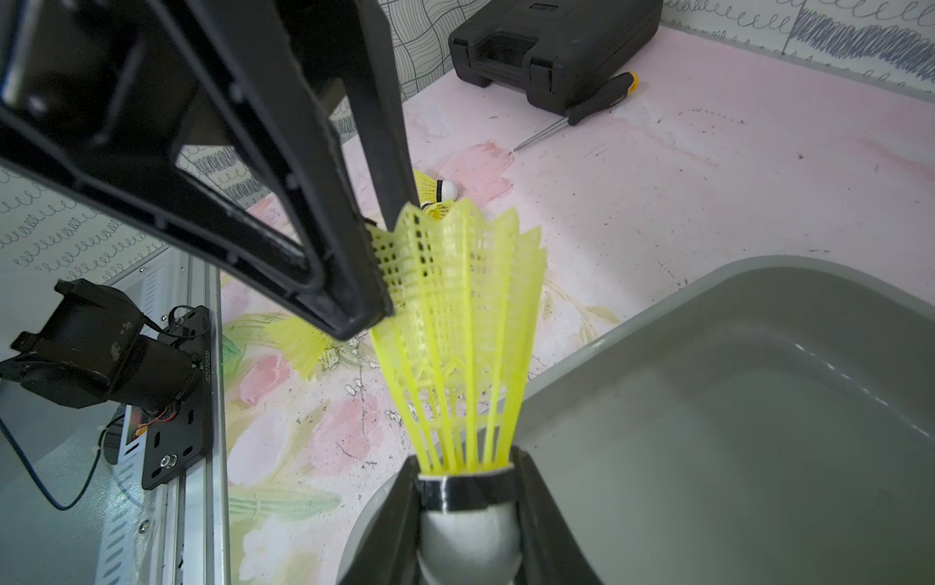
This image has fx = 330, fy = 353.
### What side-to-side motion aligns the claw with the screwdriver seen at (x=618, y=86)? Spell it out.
right: seven inches

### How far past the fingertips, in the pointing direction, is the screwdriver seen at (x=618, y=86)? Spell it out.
fifteen inches

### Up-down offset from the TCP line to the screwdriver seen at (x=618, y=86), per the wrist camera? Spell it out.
up: four inches

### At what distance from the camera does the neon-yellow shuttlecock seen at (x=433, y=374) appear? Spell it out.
three inches

